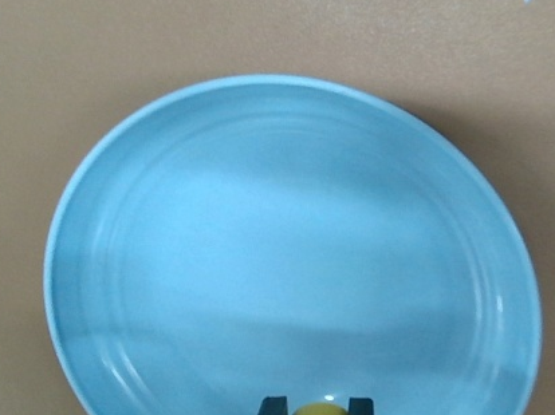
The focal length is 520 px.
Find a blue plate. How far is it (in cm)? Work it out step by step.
Location: (271, 233)
Edges: (44, 280), (534, 277)
Size in pixels = sqrt((534 - 44)**2 + (280 - 277)**2) = 490 px
Physical size ~ 18.9 cm
Depth = focal length * physical size / size in pixels = 520 * 18.9 / 490 = 20.1 cm
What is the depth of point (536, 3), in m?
0.18
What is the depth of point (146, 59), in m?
0.20
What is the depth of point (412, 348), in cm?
22.0
